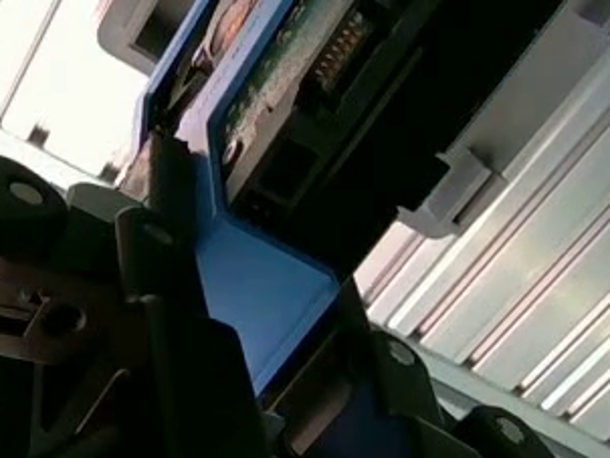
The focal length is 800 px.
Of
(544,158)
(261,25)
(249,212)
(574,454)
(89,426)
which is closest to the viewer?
(89,426)

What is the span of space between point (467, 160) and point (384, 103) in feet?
0.93

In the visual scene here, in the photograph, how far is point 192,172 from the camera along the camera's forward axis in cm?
15.0

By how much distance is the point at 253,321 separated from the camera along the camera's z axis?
0.14m

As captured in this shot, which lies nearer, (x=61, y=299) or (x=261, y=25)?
(x=61, y=299)

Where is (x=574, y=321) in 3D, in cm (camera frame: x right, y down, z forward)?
(15.1, 5.4, 48.0)

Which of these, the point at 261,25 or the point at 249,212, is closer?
the point at 249,212

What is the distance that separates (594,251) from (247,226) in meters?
0.37

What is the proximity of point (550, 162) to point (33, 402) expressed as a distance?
36.9cm

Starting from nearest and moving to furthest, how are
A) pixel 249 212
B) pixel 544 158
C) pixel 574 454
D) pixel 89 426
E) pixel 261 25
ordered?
pixel 89 426
pixel 249 212
pixel 261 25
pixel 544 158
pixel 574 454

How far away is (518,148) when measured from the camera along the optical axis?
41.6 cm

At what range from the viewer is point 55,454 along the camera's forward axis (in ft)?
0.25

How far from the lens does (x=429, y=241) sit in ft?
1.45

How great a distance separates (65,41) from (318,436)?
29.1 centimetres

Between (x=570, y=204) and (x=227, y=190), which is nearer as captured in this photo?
(x=227, y=190)

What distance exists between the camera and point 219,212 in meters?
0.13

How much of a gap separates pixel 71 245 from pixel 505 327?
398 millimetres

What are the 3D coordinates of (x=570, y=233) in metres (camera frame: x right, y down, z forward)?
(0.139, 0.003, 0.453)

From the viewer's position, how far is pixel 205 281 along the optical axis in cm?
13.0

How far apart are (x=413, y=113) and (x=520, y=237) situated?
0.34 metres

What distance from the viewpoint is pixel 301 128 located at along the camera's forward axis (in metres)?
0.13

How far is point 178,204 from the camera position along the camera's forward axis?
13.4 cm

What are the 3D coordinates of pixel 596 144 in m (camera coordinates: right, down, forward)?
(0.144, -0.042, 0.430)
